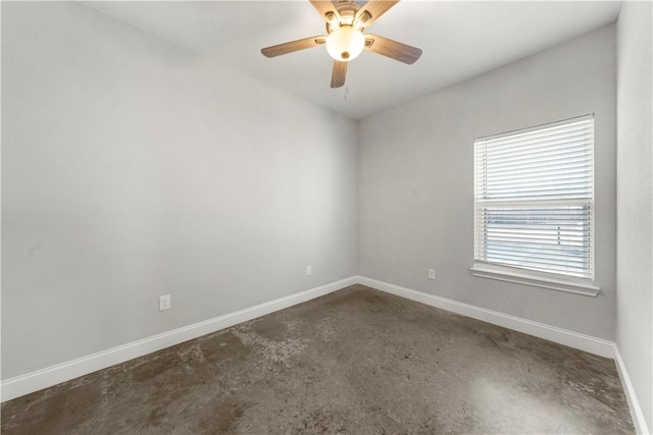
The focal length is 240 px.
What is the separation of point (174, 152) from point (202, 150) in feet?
0.75

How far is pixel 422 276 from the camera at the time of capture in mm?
2959

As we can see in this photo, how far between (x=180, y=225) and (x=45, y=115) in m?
1.05

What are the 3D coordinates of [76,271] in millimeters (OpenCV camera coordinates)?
(-1713, 370, 1641)

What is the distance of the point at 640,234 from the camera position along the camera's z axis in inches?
48.8

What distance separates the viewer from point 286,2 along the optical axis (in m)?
1.63

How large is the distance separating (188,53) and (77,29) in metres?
0.70

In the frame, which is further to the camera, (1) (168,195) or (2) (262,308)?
(2) (262,308)

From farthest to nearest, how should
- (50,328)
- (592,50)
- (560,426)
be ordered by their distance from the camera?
1. (592,50)
2. (50,328)
3. (560,426)

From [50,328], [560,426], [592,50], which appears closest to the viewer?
[560,426]

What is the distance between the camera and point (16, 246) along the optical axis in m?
1.46

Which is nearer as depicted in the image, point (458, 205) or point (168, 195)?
point (168, 195)

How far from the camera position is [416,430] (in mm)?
1233

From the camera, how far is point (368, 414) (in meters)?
1.33

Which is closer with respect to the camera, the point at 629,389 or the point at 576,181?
the point at 629,389

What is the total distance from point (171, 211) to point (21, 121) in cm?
96

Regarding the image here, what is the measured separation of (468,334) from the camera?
7.16 feet

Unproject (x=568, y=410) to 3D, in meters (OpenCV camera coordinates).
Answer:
(1.37, 1.09, 1.35)

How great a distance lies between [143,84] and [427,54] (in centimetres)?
241

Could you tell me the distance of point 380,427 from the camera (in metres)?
1.25

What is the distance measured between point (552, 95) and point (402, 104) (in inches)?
59.7

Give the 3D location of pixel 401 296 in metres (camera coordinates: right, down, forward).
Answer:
(0.98, 1.04, 3.14)

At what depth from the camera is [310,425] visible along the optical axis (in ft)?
4.16
